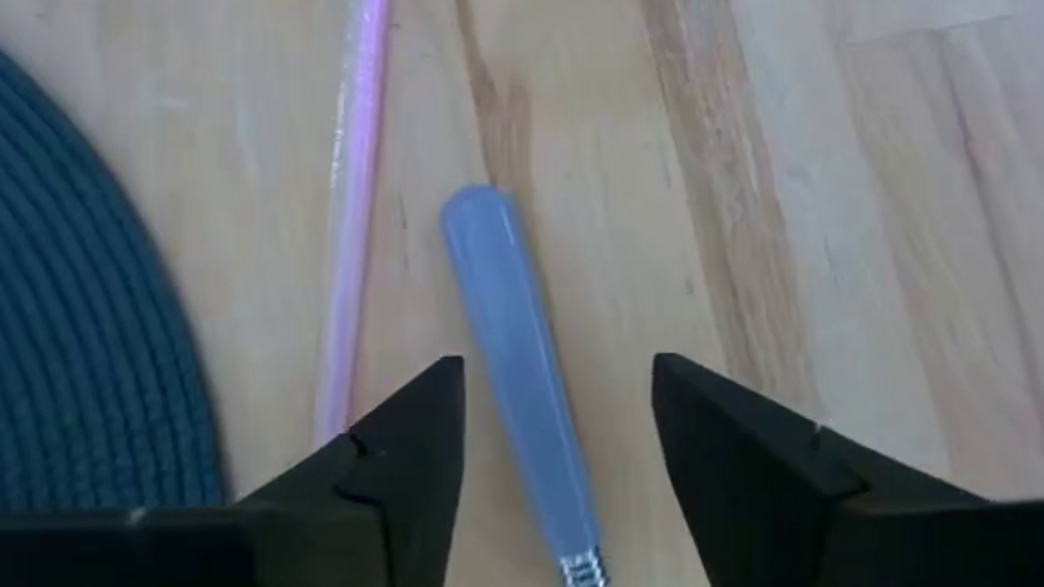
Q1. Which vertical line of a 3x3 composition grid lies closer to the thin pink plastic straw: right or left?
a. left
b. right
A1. a

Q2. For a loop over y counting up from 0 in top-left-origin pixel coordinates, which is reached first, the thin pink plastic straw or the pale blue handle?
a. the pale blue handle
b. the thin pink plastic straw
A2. b

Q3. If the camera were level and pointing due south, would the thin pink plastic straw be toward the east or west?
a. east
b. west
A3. a

